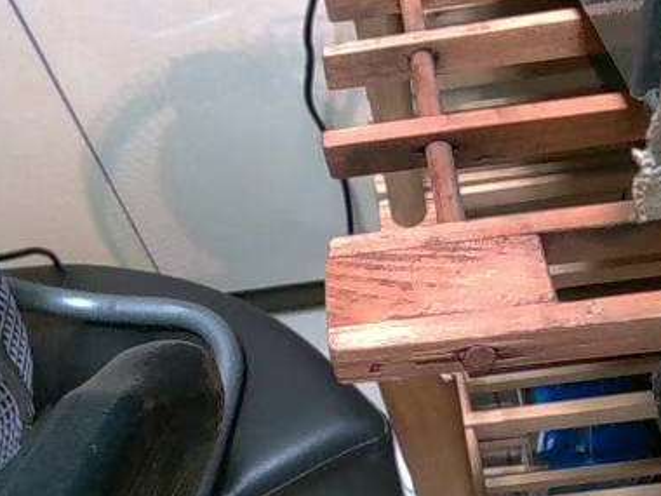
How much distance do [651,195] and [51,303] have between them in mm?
598

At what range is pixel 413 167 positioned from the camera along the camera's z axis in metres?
0.24

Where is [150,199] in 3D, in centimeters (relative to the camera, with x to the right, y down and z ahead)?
(-20.1, -5.3, 82.5)

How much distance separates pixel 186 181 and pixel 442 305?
661mm

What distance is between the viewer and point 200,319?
60.3 cm

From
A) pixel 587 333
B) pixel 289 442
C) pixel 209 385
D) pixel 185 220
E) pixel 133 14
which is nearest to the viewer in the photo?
pixel 209 385

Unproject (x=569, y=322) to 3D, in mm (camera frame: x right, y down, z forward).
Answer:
(57, 18, 165)

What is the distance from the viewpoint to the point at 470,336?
16.5cm

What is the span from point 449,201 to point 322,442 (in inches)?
13.51

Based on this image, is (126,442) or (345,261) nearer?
(126,442)

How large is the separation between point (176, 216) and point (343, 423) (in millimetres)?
407

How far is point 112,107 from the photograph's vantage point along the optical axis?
735 millimetres

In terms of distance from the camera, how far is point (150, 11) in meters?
0.65

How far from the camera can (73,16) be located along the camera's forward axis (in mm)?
660

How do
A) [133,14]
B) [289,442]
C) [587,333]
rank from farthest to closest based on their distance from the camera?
1. [133,14]
2. [289,442]
3. [587,333]

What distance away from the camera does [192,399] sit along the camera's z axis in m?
0.09

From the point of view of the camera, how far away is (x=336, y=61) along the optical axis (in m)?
0.27

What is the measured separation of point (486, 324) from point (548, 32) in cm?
12.5

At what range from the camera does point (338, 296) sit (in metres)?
0.18

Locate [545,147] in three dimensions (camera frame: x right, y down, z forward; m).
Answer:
(0.066, -0.031, 0.218)

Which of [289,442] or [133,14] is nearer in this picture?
[289,442]

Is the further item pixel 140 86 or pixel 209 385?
pixel 140 86

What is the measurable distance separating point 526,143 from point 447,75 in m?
0.06
